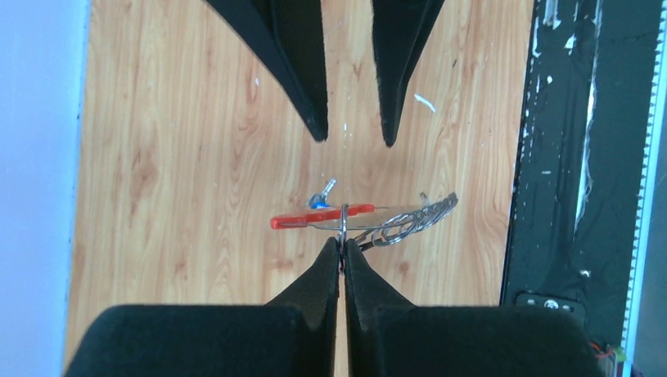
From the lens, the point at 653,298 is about 35 centimetres away.
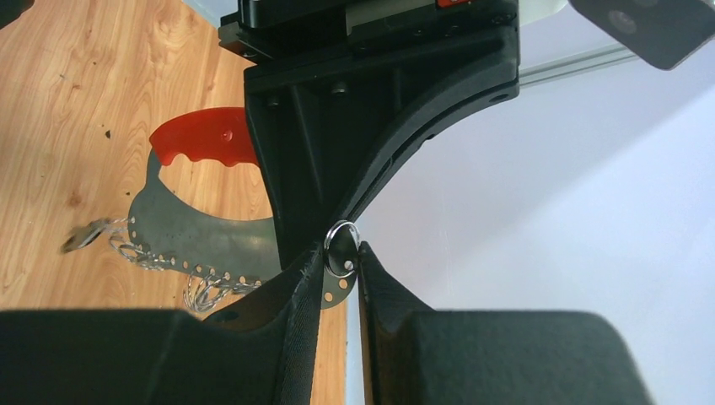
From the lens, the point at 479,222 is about 79 centimetres away.
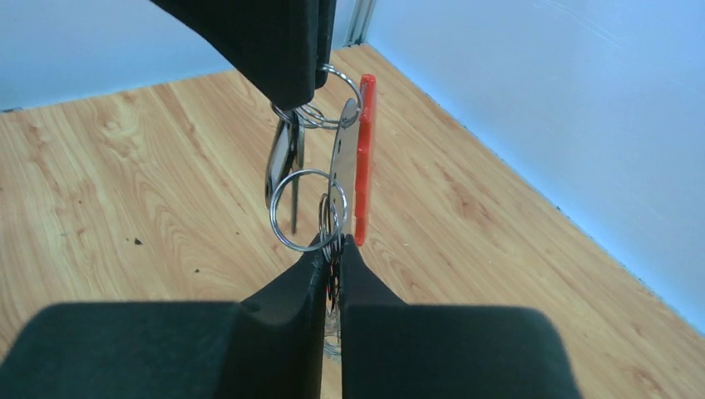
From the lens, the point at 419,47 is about 73 centimetres away.
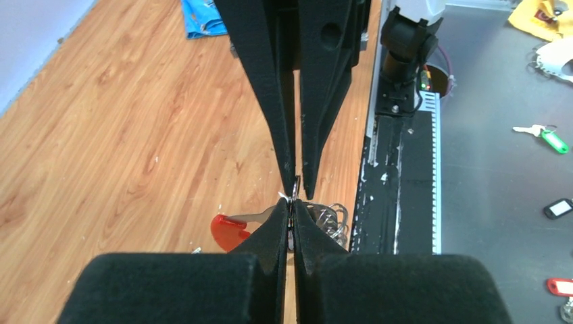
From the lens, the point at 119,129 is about 55 centimetres away.
